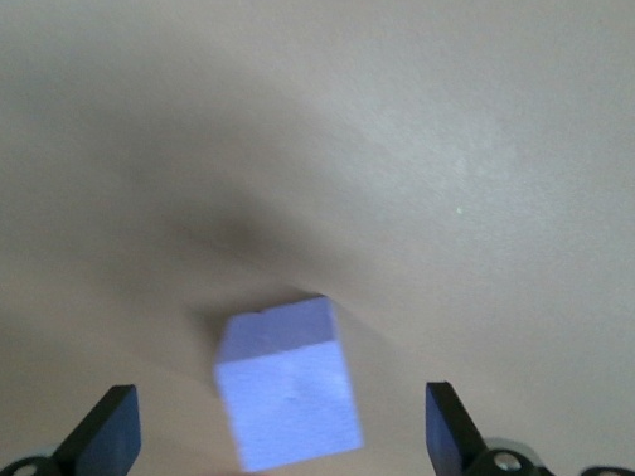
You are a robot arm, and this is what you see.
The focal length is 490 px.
Input: Up or down, going by the wrist camera, to point the end effector at the small pale purple foam cube at column 287, row 398?
Output: down
Input: What forward advance puts the fingertips level with the small pale purple foam cube at column 287, row 398 (cm)? Digits only.
Output: 6.5
